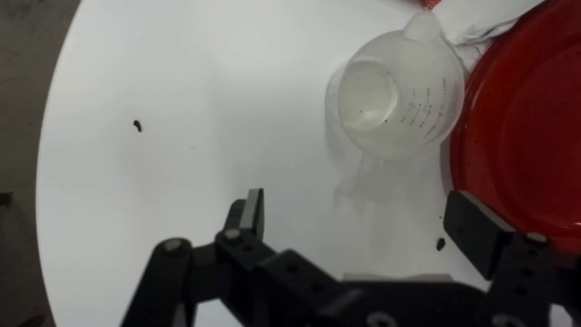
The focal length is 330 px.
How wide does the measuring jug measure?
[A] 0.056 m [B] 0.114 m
B

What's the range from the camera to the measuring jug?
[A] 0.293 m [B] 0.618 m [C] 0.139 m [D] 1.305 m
A

